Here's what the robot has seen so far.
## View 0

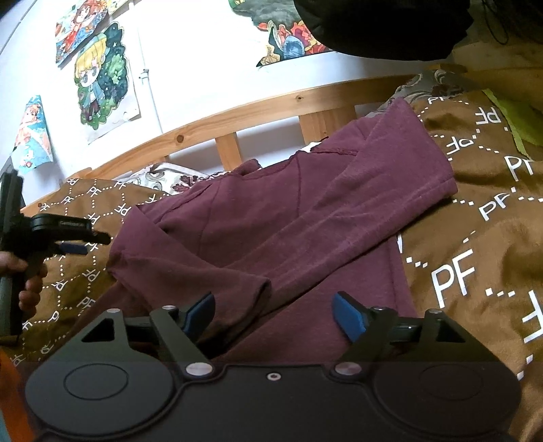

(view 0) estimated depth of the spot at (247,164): 42.3 centimeters.
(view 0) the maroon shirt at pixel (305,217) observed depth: 27.0 centimeters.
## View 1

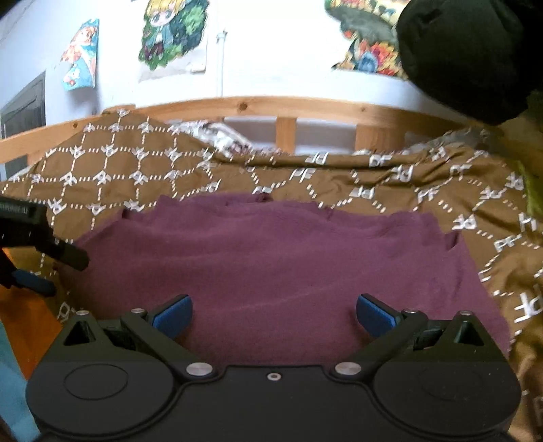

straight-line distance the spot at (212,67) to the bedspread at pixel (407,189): 60.6 centimeters.
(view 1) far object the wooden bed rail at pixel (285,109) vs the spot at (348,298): The wooden bed rail at pixel (285,109).
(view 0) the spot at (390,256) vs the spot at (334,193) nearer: The spot at (390,256).
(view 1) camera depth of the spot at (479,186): 27.1 centimeters.
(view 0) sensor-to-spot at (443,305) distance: 12.8 centimeters.
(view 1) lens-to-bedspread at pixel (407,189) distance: 34.2 centimeters.
